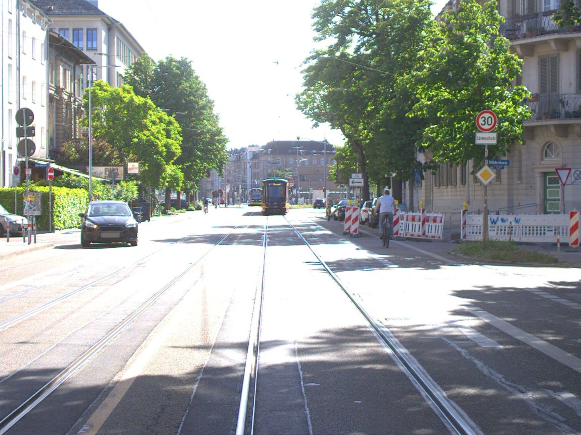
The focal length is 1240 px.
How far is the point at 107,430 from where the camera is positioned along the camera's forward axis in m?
8.22

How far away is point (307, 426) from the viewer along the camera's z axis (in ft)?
27.8

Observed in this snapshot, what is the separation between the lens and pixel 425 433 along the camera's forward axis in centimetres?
819

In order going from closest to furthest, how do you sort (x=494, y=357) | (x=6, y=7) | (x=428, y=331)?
(x=494, y=357)
(x=428, y=331)
(x=6, y=7)

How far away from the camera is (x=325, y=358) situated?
1208 cm

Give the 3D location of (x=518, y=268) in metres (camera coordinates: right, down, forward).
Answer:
(5.20, 1.16, 28.40)

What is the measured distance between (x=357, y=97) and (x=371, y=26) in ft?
12.2

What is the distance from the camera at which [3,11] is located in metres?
70.4

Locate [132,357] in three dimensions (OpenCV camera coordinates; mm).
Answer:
(-1520, 1342, 11981)

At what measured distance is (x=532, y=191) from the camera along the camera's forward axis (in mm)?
51910

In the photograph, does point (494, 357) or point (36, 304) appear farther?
point (36, 304)

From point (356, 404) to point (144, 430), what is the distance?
6.10 ft

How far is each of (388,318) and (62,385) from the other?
6.51 meters

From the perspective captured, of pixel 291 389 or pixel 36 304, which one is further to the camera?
pixel 36 304

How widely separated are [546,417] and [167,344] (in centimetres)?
518

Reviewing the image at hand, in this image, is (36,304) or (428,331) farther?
(36,304)

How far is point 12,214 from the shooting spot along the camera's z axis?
5281 centimetres

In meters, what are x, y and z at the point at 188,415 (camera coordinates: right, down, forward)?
(-0.72, 1.40, 8.86)

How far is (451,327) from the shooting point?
49.1 feet

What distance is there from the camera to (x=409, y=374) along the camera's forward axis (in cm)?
1094

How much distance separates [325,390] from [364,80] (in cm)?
4793

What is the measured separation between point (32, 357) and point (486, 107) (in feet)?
76.6

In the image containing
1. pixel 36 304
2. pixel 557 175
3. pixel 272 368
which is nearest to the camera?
pixel 272 368
